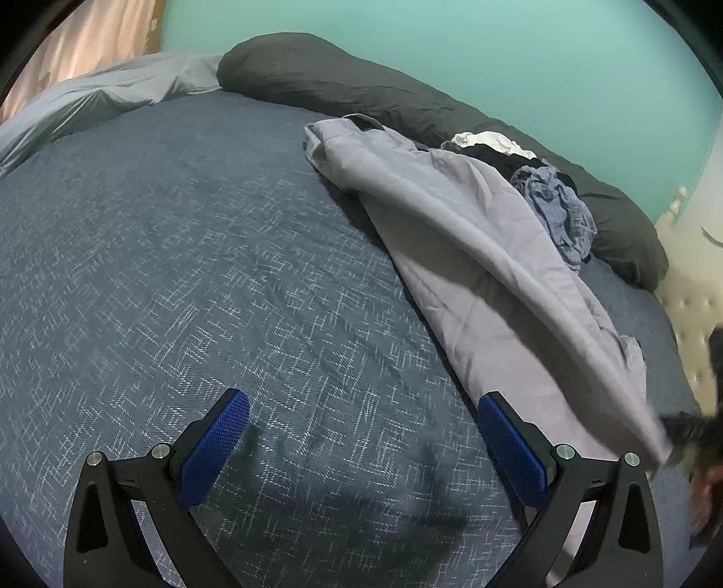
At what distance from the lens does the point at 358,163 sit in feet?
0.94

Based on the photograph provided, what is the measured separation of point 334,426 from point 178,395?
0.10m

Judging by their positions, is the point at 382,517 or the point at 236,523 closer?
the point at 236,523

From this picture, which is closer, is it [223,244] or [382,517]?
[382,517]

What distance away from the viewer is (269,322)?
0.651 feet

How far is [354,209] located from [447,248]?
0.15 m

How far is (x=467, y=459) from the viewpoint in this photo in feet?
0.58

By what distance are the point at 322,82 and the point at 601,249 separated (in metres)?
1.08

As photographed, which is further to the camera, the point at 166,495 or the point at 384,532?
the point at 384,532

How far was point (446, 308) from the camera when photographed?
235mm

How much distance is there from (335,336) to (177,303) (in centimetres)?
12.6

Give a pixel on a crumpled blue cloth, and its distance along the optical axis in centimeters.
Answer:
[560, 212], 43.4 centimeters

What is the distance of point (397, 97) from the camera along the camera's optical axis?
2.122ft

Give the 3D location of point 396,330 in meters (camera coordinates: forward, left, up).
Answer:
(0.234, -0.028, -0.021)

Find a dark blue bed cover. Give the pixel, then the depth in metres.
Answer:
[181,271], 0.196 metres

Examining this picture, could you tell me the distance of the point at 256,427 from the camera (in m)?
0.15

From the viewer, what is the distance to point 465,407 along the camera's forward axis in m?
0.20

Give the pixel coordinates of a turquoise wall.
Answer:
[496, 53]

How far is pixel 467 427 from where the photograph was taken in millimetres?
193

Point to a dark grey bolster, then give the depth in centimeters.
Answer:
[342, 86], 63.2 centimeters

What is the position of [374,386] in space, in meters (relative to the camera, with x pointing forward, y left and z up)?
(0.193, -0.008, -0.057)
